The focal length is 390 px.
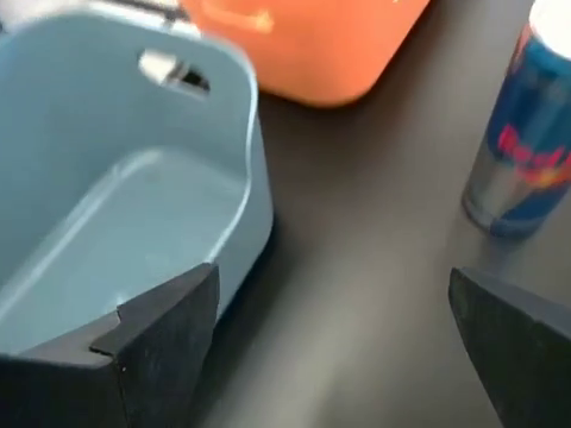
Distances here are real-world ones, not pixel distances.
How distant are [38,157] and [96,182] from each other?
0.05 m

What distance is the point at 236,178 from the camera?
29.2 centimetres

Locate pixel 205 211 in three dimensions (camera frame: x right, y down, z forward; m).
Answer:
(-0.060, -0.002, 0.293)

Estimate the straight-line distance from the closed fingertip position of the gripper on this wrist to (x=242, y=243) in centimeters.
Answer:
11.2

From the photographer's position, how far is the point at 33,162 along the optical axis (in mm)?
275

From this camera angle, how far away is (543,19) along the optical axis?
145 mm

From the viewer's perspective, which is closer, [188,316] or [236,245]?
[188,316]

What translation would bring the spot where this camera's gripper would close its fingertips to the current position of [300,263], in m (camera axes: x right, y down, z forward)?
(-0.004, 0.013, 0.151)

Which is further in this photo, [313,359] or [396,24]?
[396,24]

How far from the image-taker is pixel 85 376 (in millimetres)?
53

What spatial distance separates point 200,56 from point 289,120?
4.97 inches

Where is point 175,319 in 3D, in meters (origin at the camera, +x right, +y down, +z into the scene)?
(-0.022, 0.021, 0.078)

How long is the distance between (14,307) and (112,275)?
73 millimetres

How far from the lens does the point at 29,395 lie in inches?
1.70

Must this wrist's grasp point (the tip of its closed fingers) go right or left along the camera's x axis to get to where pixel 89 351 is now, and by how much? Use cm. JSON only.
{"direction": "left", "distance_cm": 4.5}

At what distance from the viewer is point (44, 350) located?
0.06 metres

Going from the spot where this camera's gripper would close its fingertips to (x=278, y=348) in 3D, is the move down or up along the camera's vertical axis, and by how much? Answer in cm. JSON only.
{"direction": "down", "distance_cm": 6.2}

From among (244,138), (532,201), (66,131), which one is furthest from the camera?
(66,131)

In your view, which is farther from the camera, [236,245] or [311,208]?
[311,208]

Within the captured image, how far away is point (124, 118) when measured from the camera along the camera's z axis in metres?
0.29

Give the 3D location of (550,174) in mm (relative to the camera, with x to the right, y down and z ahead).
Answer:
(127, -19, 179)

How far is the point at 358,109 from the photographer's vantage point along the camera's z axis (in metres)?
0.32

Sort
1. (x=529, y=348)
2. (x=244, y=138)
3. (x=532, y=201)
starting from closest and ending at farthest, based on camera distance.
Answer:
(x=529, y=348), (x=532, y=201), (x=244, y=138)

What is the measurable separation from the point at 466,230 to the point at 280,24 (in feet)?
0.59

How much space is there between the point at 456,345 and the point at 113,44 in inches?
10.81

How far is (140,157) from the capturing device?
323 millimetres
